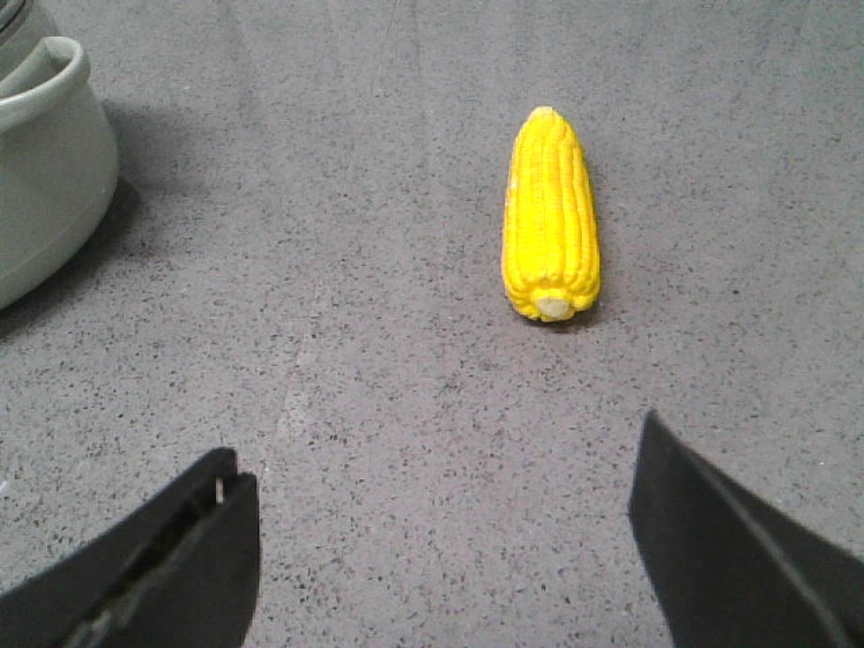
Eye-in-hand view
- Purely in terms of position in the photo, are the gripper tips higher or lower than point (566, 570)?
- higher
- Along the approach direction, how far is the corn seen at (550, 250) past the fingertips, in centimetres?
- 23.1 centimetres
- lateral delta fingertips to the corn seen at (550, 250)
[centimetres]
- right by 5.8 centimetres
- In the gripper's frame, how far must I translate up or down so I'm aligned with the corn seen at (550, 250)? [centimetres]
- down by 2.1 centimetres
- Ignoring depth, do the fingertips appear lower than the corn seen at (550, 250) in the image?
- yes
